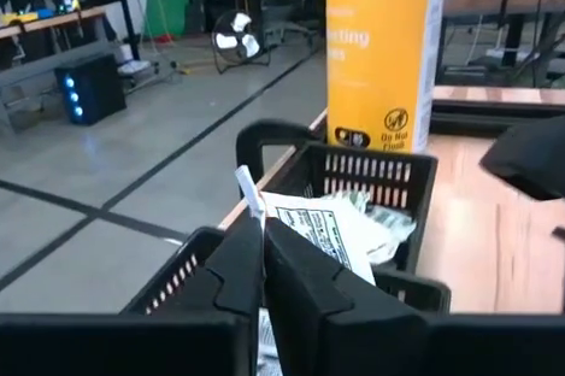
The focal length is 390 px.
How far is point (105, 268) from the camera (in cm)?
155.2
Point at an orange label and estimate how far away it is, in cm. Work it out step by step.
Pixel: (377, 13)
Edges: (328, 65), (434, 64)
Span in pixels = sqrt((434 - 328)^2 + (65 - 64)^2) = 106 px
Actual span: about 9.9 cm
Depth = focal length * actual span / span in pixels = 390 * 9.9 / 106 = 36.4 cm
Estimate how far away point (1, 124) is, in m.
3.32
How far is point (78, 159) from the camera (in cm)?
255.0
